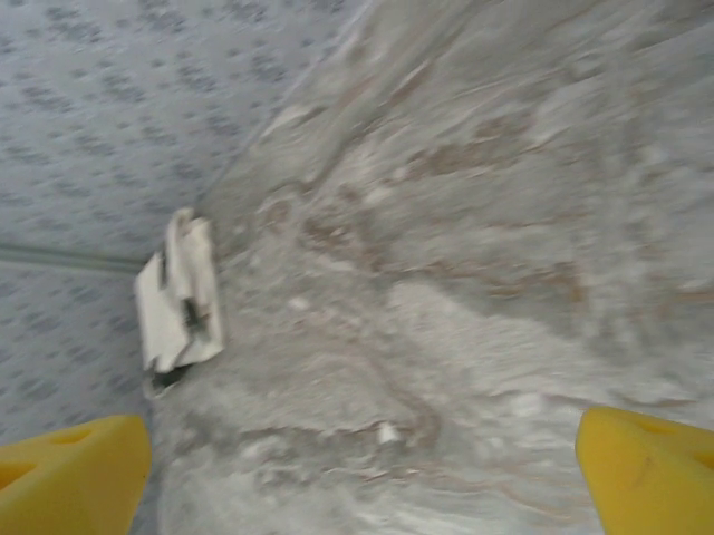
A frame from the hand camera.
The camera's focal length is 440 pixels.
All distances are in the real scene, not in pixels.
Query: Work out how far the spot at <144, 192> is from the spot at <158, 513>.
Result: 52 centimeters
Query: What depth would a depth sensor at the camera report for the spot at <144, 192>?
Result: 70 centimeters from the camera.
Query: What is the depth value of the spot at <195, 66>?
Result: Roughly 51 centimeters.
